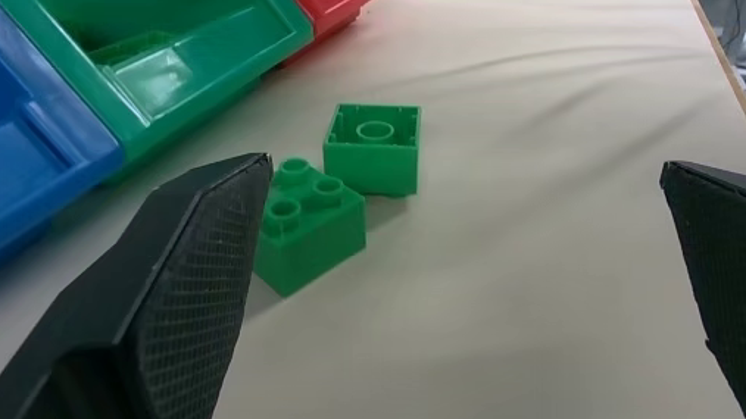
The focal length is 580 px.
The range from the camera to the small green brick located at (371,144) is 8 inches.
